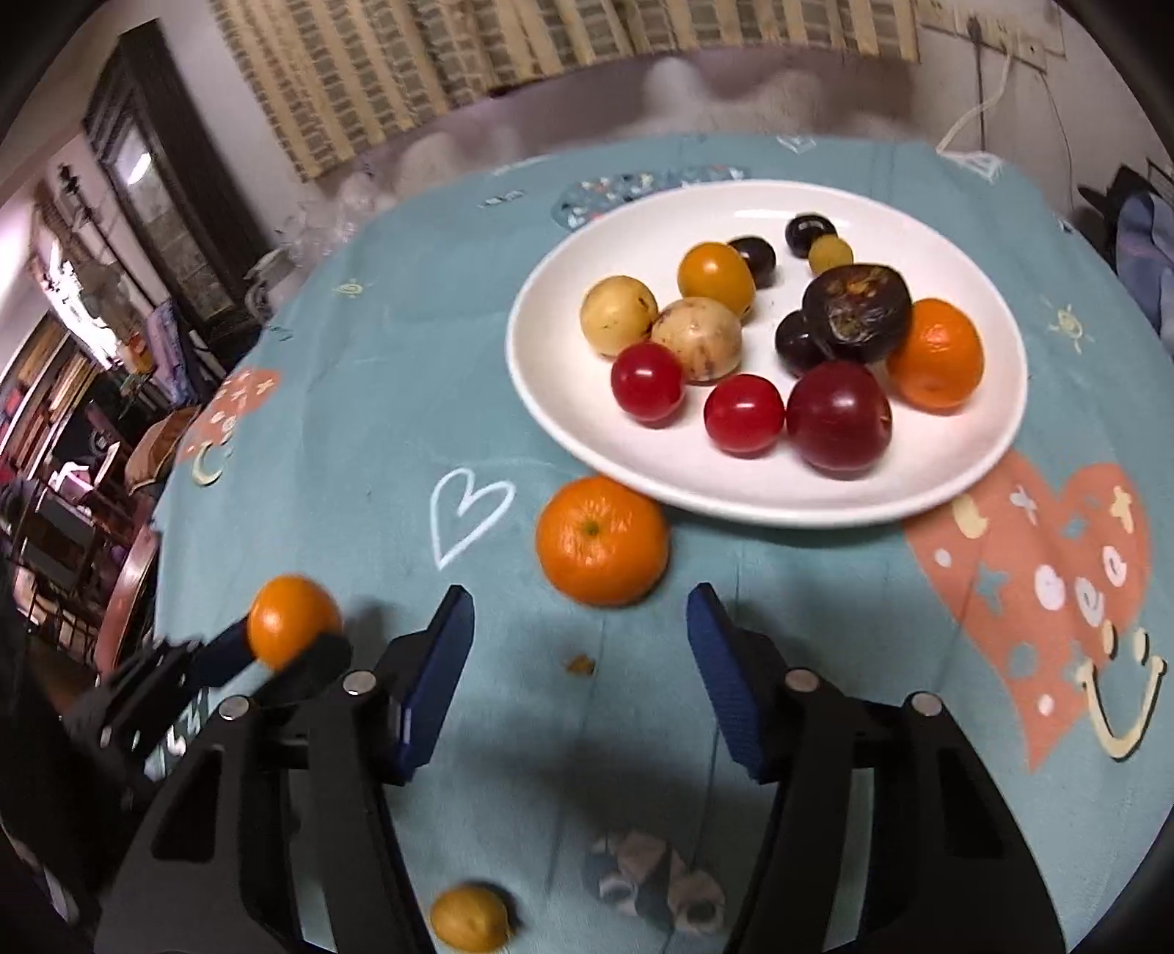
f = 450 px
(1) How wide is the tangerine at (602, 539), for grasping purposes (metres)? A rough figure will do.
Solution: about 0.05 meters
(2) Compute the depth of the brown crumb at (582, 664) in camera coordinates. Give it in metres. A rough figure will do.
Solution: about 0.15 meters
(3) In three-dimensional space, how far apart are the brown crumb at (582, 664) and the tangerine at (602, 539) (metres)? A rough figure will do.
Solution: about 0.05 meters
